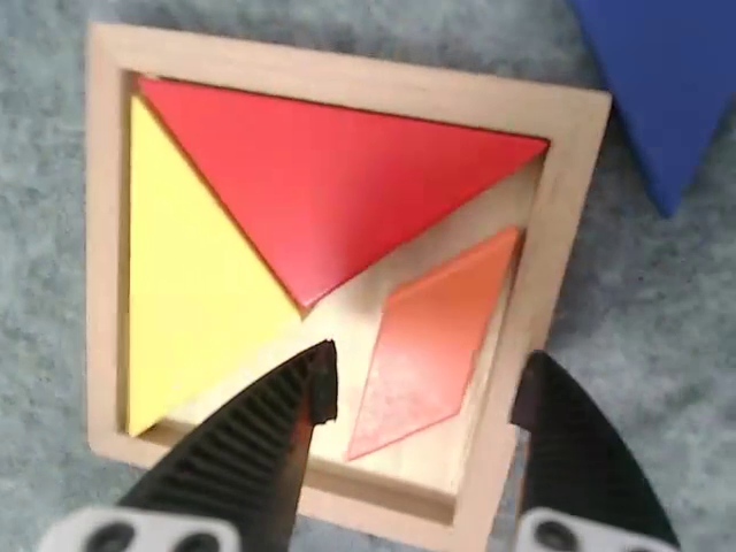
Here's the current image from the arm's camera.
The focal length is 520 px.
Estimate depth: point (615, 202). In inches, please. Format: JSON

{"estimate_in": 4.6}

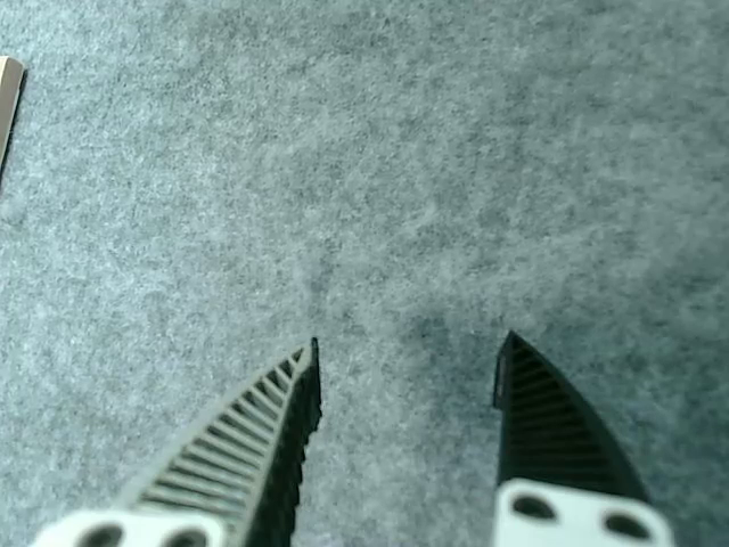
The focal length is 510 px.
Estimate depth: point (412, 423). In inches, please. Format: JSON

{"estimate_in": 5.7}

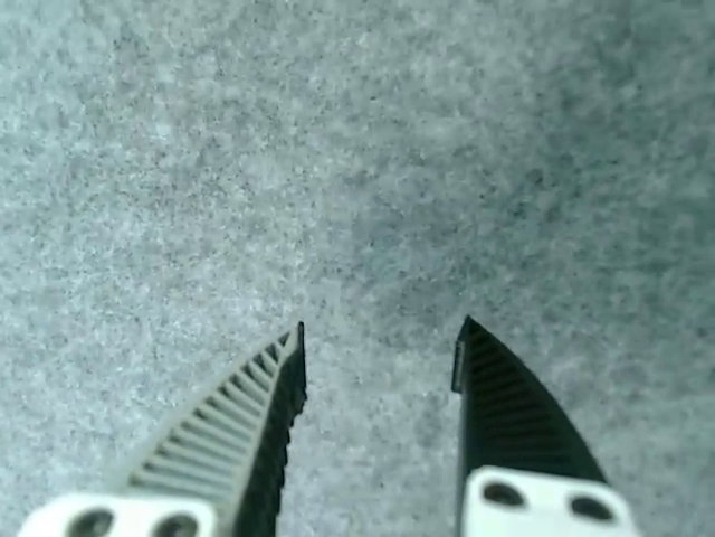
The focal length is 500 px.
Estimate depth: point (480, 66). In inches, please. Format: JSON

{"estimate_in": 4.8}

